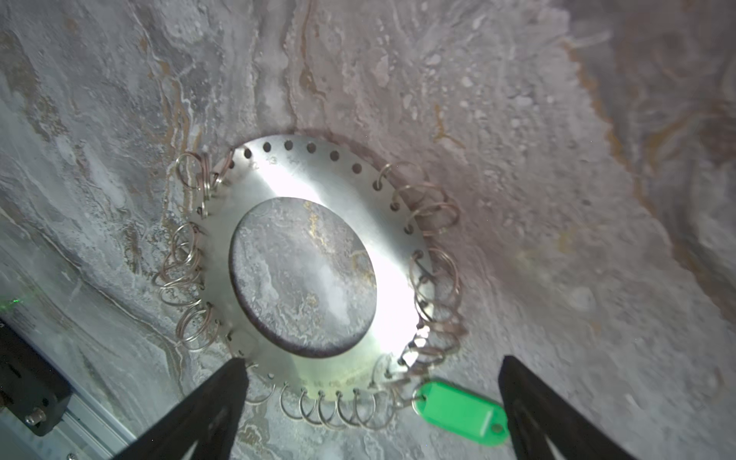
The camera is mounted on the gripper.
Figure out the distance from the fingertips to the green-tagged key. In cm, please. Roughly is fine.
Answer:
7
